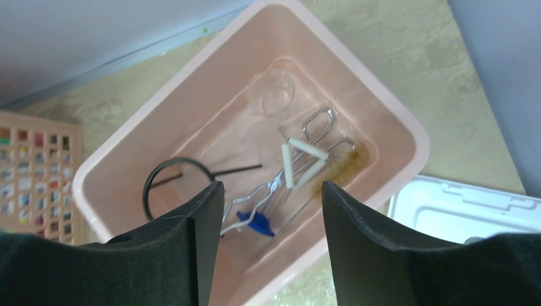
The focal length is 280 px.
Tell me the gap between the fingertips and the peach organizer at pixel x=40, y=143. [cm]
38.5 cm away.
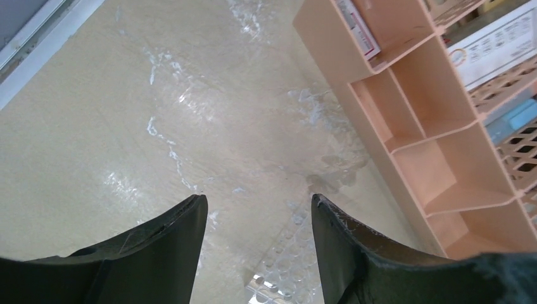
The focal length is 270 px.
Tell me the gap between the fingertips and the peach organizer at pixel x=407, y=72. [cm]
20.8 cm away.
